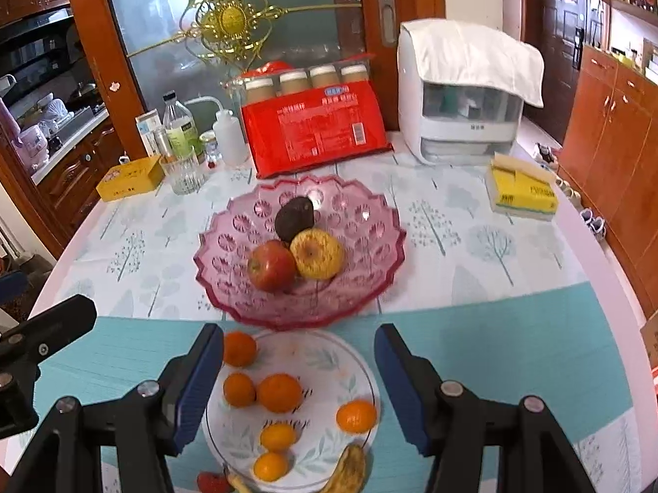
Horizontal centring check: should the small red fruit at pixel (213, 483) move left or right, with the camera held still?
Right

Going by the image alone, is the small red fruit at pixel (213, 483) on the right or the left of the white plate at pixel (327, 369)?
Left

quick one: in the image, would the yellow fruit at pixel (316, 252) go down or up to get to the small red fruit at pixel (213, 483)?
Down

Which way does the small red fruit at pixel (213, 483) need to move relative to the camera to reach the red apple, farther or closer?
Farther

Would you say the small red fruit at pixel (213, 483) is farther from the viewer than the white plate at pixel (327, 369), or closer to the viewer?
Closer

